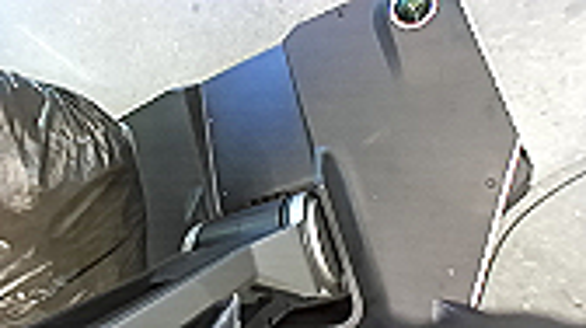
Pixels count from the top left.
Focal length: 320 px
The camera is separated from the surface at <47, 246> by 26.0 cm.
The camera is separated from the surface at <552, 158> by 55.5 cm.
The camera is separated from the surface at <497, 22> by 58.5 cm.
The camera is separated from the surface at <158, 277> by 23.7 cm.
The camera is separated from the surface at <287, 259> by 29.6 cm.
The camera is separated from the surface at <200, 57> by 80.1 cm.
